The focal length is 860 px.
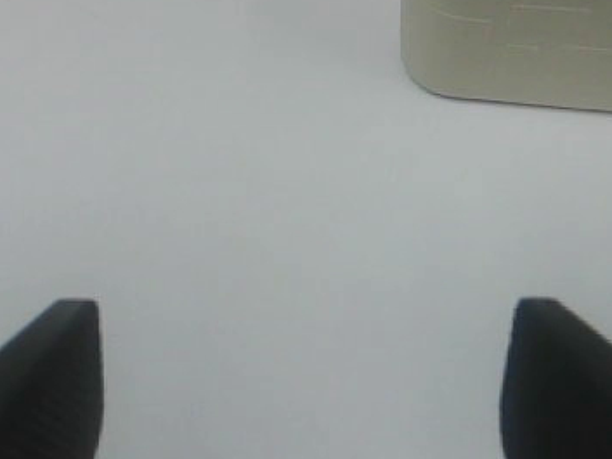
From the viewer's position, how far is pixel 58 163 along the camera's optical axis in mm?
455

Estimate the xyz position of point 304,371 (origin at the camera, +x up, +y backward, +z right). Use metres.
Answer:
(-0.063, -0.394, -0.001)

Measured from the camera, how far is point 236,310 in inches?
16.15

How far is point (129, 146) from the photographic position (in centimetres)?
46.1

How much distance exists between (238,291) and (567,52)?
0.664ft

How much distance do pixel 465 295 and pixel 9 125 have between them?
0.845 ft

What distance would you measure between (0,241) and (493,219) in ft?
0.800

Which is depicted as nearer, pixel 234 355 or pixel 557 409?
pixel 557 409

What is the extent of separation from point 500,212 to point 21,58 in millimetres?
284

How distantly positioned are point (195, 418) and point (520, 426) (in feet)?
0.928

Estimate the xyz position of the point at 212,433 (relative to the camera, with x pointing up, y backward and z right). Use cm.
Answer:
(-8.6, -38.0, -4.0)

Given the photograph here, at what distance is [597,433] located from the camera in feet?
0.305

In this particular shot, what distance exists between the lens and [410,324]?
1.333 feet

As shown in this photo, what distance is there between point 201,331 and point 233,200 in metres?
0.074

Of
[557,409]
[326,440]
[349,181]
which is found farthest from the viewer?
[349,181]

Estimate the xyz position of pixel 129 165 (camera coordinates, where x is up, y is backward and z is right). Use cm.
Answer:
(3.4, -45.5, -9.3)

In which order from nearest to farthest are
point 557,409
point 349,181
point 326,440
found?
point 557,409 < point 326,440 < point 349,181

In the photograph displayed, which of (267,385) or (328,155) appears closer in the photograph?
(267,385)

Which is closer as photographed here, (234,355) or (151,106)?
(234,355)

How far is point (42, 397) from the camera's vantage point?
97mm

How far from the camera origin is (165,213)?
0.439 metres

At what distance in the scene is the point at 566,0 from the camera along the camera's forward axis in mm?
400

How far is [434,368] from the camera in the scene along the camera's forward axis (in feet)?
1.293
